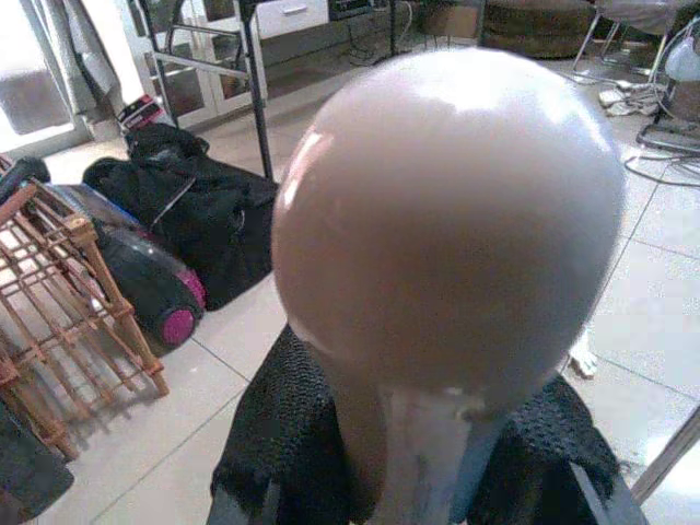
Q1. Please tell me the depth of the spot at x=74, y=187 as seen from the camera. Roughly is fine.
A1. 95 centimeters

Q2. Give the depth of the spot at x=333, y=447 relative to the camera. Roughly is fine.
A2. 6 centimeters

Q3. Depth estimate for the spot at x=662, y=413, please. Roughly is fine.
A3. 91 centimeters

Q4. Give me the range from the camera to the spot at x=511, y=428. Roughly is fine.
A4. 6 centimeters

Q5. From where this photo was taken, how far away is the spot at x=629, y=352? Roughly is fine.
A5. 103 centimeters

